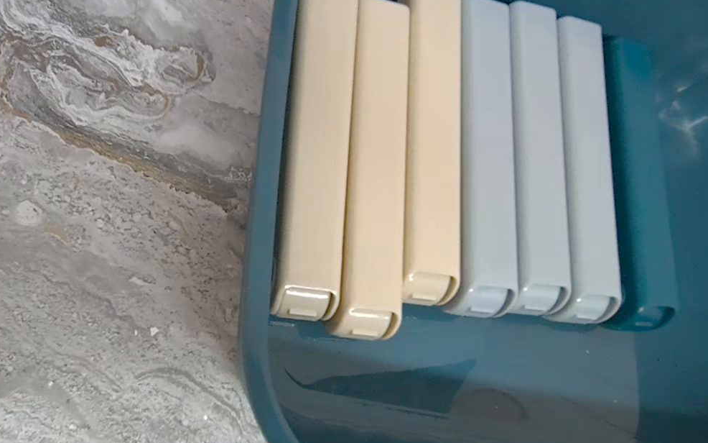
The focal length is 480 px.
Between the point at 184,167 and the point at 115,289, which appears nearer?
the point at 115,289

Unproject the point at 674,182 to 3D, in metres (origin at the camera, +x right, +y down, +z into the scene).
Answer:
(0.182, -0.018, 0.340)

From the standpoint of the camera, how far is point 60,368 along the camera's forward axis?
17.0 centimetres

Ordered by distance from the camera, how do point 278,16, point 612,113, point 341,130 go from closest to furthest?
point 278,16
point 341,130
point 612,113

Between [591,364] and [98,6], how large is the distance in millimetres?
298

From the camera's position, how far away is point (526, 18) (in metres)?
0.264

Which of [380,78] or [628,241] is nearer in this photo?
[380,78]

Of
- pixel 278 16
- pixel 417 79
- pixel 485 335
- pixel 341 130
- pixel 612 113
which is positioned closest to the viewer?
pixel 278 16

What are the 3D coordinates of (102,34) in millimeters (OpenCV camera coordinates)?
(-116, -80, 212)

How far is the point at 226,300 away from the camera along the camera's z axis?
208mm

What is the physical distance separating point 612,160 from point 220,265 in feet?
0.647

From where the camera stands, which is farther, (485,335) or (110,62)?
(485,335)

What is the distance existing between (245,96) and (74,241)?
4.11 inches

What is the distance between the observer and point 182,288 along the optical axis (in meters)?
0.201

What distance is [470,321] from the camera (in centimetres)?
25.4

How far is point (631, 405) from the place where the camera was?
0.943ft

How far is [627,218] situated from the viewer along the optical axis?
265 millimetres

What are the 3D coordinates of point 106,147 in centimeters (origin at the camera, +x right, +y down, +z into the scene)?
(-11.0, -3.1, 20.1)

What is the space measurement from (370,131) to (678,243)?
0.217m

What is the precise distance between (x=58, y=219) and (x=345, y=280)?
0.122 m

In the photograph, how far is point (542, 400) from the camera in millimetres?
263

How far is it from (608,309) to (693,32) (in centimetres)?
14.8

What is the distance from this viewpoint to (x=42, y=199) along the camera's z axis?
18.3 centimetres
